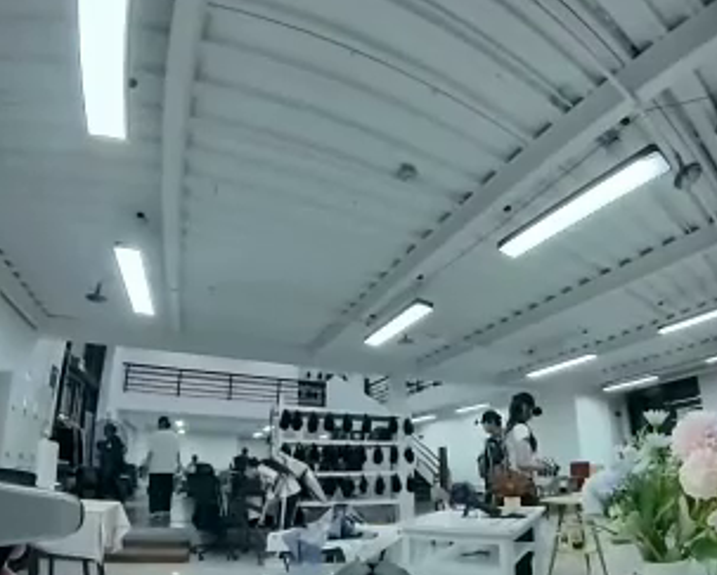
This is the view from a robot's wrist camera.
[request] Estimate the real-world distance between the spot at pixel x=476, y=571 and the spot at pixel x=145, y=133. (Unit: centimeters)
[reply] The distance is about 297 centimeters.
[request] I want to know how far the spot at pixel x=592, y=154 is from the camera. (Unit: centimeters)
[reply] Estimated at 214 centimeters.
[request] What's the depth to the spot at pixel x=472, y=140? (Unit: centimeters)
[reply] The depth is 219 centimeters.
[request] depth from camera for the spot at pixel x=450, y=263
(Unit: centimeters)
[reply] 337 centimeters, roughly.
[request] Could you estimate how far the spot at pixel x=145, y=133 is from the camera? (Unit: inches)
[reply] Close to 81 inches.
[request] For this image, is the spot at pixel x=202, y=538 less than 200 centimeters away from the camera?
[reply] no
